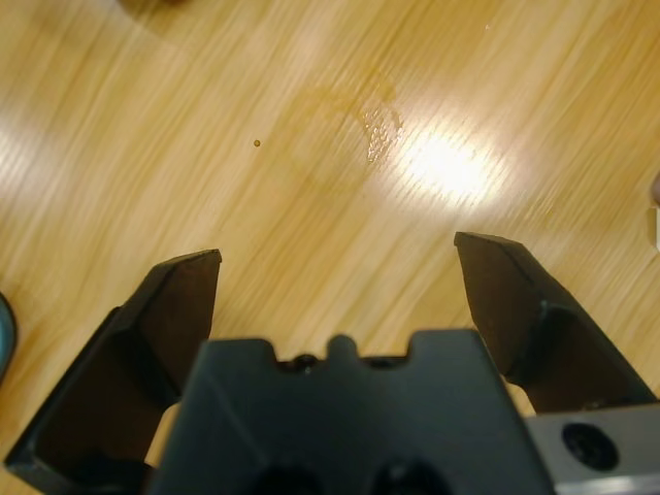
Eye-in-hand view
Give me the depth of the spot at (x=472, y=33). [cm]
17.4 cm.
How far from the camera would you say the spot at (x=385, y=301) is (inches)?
7.5 in.
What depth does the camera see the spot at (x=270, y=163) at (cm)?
17.9 cm.
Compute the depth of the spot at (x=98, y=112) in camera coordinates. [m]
0.173 m.
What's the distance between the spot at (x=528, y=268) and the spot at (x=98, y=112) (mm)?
226 mm.
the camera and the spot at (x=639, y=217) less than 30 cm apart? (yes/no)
Yes.
